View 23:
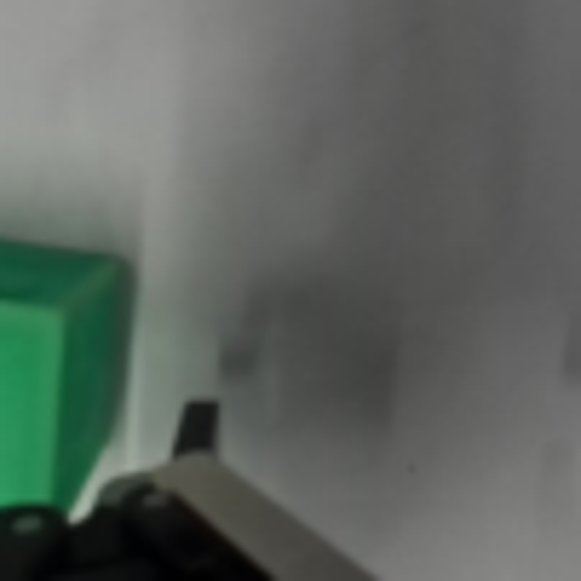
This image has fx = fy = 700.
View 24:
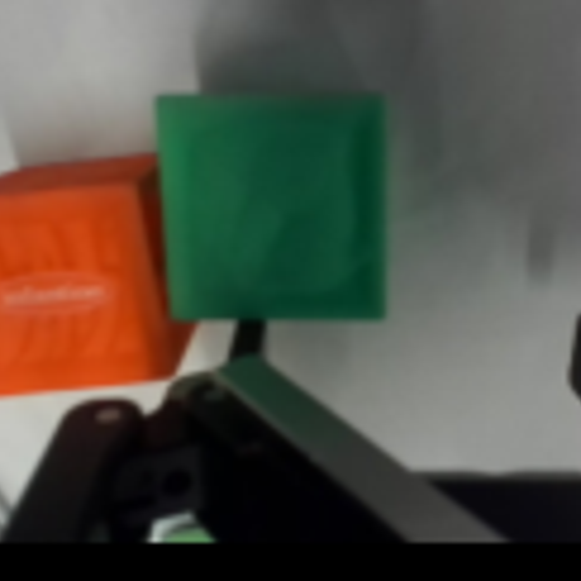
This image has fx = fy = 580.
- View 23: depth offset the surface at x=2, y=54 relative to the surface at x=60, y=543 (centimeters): 6
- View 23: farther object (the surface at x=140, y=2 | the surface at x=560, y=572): surface at x=560, y=572
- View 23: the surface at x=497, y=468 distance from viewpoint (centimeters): 18
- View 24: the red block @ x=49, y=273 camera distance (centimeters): 14
